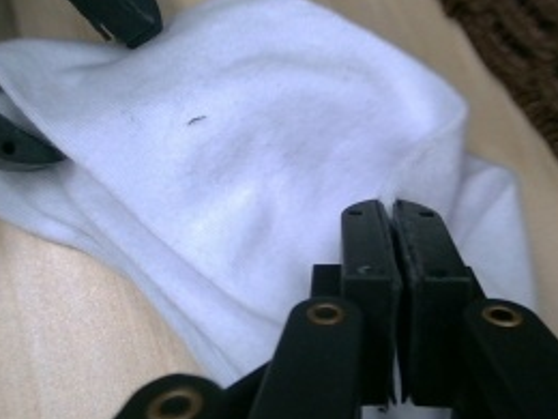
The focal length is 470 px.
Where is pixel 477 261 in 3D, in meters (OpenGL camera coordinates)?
(0.048, -0.013, -0.109)

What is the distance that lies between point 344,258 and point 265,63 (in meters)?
0.053

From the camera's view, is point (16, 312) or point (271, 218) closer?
point (271, 218)

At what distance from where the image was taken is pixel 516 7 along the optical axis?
0.134 meters

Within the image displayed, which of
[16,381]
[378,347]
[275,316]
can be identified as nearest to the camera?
[378,347]

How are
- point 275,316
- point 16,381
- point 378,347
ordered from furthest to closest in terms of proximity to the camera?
point 16,381 > point 275,316 > point 378,347

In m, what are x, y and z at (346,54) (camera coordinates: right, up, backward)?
(0.017, 0.039, -0.116)

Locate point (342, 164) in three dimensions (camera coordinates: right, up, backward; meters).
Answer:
(0.015, 0.010, -0.108)

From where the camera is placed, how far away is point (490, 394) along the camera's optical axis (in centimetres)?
5.4

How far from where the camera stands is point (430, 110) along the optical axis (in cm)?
11.3

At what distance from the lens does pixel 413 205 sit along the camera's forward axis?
95mm

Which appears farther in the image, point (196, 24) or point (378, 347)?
point (196, 24)

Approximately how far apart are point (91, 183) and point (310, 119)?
0.164 feet

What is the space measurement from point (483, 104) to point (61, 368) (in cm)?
14.8

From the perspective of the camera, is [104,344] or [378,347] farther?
[104,344]

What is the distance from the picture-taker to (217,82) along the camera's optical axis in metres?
0.102

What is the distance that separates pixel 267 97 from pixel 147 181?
0.030m

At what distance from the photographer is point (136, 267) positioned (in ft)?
0.366

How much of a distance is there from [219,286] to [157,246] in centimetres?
1.7

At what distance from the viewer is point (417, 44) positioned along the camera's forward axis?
0.531ft

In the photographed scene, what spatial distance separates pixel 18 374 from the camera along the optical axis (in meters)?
0.125

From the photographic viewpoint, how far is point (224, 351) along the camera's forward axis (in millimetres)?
96

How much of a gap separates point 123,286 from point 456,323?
94 mm
